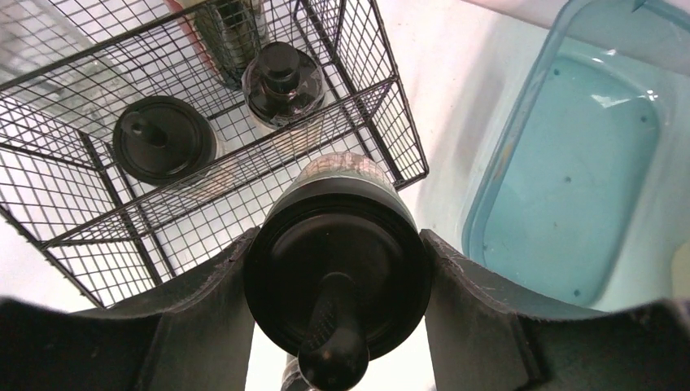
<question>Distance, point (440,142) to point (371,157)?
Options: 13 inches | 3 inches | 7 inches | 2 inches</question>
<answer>3 inches</answer>
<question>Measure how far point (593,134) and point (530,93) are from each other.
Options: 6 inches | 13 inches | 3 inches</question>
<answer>6 inches</answer>
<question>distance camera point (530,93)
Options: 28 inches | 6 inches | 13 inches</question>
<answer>13 inches</answer>
